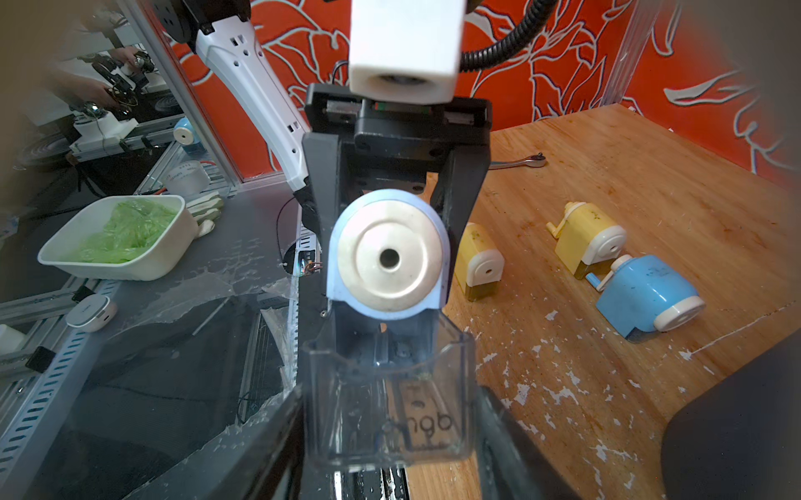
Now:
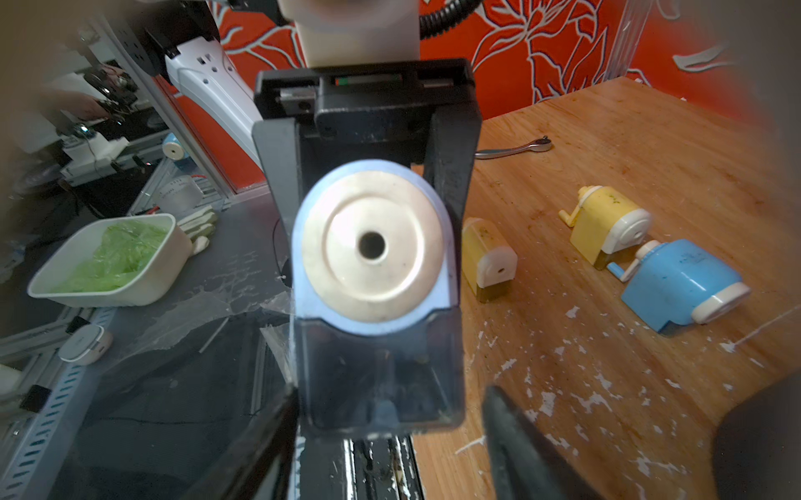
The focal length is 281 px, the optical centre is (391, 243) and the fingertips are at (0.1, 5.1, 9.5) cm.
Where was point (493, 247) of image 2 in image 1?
[483, 249]
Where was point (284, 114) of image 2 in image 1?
[328, 124]
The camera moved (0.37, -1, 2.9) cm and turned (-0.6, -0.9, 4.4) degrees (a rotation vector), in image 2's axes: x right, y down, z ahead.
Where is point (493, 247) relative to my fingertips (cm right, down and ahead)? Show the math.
In image 1: (483, 249)
Lens distortion: small
Corrected for the turn = (483, 249) rotated by (0.6, 0.9, -4.4) degrees = (488, 239)
Disparity in y = 239 - 247 = -8 px, too small to triangulate
Depth ≈ 32.9 cm
Right of the camera = (x - centre x) · depth / focal length = (493 - 391) · 32.9 / 281 = 11.9 cm
Down from the camera = (y - centre y) · depth / focal length = (247 - 243) · 32.9 / 281 = 0.5 cm
From the fingertips = (right, down, depth) - fingertips = (11.9, 0.5, 32.9) - (0.1, 5.1, 9.5) = (11.8, -4.6, 23.4) cm
Between the fingers? no
